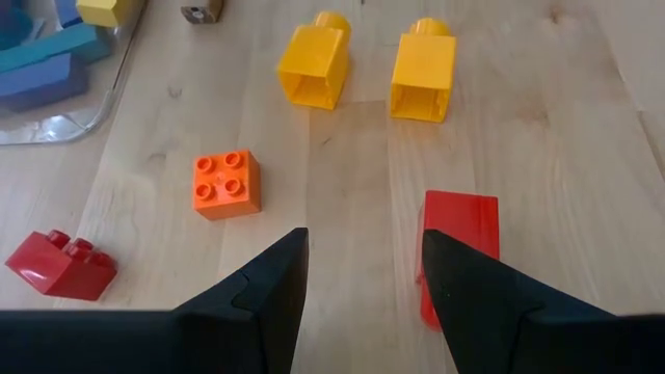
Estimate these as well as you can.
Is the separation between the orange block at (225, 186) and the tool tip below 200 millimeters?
Yes.

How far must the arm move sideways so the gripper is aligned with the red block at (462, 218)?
Right: 45 millimeters.

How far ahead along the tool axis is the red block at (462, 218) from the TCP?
Roughly 37 millimeters.

